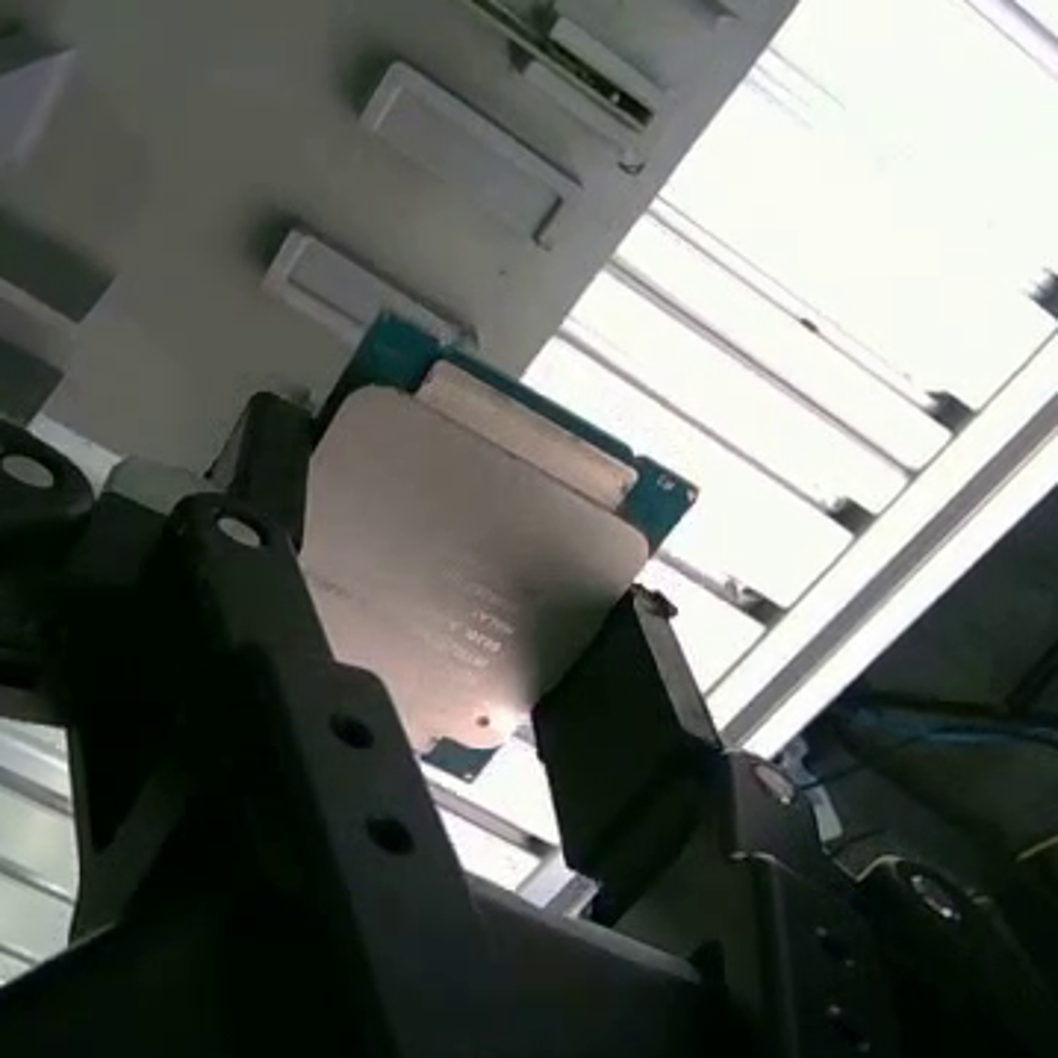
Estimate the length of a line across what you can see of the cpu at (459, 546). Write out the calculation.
Physical size ≈ 4.3 cm
Edge pixels: (316, 437), (585, 643)
Size in the image = √((585 - 316)² + (643 - 437)²) = 339 px
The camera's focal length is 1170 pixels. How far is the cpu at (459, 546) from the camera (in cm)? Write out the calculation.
Depth = focal length × physical size / size in the image = 1170 × 4.3 / 339 = 14.8 cm
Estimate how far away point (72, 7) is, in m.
0.280
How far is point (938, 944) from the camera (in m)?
0.104
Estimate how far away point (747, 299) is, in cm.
31.8
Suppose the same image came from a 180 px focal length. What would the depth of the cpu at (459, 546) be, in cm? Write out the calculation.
Depth = focal length × physical size / size in the image = 180 × 4.3 / 339 = 2.3 cm
